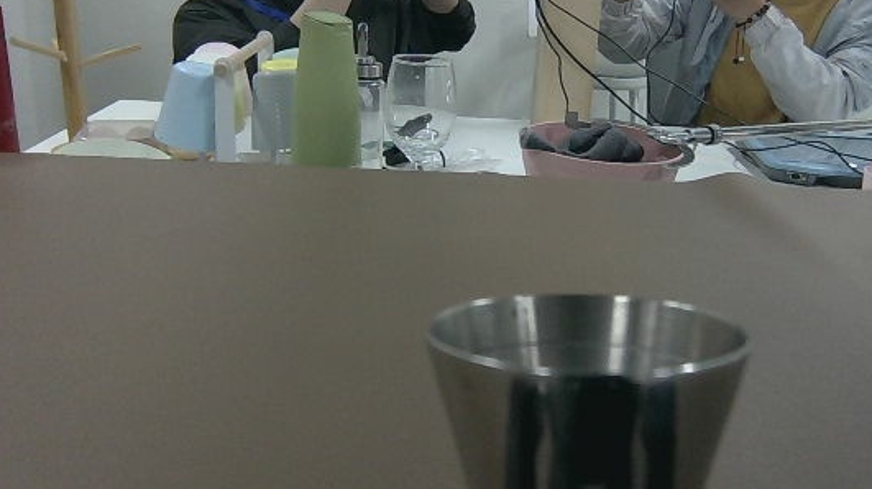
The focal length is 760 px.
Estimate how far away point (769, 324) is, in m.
0.476
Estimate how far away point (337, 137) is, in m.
0.759
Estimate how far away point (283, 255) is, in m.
0.517
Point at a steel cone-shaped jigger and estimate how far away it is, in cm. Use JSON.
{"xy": [587, 402], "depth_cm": 15.9}
